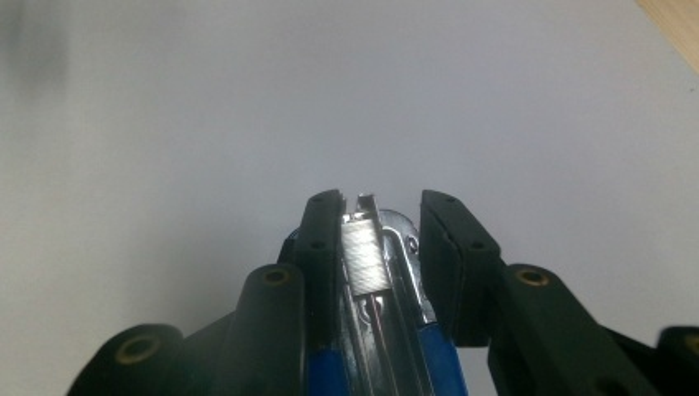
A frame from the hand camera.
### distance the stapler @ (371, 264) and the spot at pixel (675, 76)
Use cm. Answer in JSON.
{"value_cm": 21.7}

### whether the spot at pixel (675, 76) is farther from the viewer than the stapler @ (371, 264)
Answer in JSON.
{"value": true}

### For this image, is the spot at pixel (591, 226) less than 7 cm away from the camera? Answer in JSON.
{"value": false}

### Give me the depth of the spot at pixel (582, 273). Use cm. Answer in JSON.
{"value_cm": 15.0}

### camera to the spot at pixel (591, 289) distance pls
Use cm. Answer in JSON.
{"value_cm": 14.6}

